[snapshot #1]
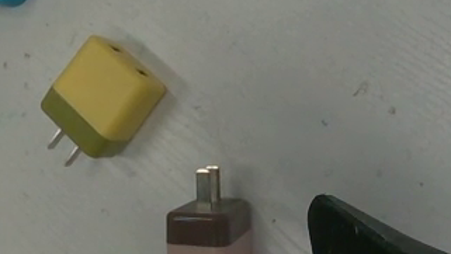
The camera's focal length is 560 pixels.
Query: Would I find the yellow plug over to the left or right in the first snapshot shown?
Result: left
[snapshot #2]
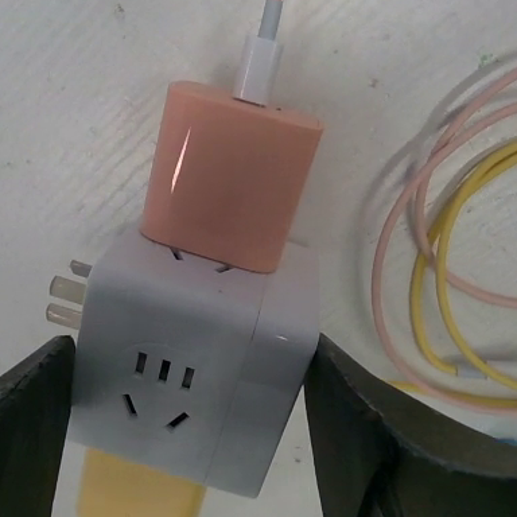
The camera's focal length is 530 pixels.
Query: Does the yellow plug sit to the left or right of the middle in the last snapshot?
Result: left
